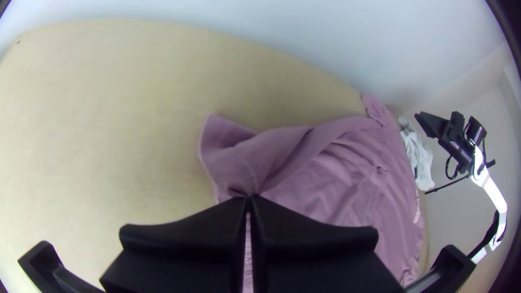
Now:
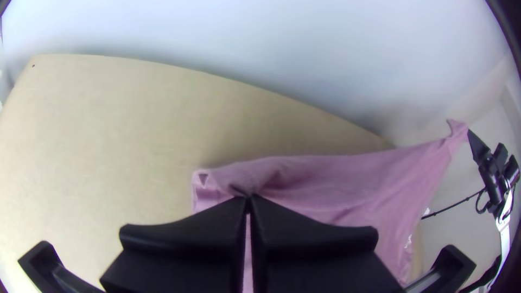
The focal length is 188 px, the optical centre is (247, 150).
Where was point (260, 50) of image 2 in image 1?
[264, 13]
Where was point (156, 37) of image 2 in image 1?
[151, 2]
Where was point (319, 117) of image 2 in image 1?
[331, 81]
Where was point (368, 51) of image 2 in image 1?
[373, 19]
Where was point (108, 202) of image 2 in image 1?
[99, 180]
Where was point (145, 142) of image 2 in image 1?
[146, 101]
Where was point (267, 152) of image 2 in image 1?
[288, 112]
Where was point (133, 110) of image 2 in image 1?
[129, 67]
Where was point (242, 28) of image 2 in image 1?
out of view
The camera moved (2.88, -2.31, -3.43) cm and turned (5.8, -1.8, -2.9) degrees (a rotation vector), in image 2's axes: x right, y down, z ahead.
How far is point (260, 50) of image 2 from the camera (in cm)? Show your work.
Match in image 1: (264, 13)
Lens distortion: too large to triangulate
Depth ~ 34.6 cm
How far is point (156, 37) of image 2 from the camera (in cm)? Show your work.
Match in image 1: (151, 2)
Lens distortion: too large to triangulate
Depth ~ 28.2 cm
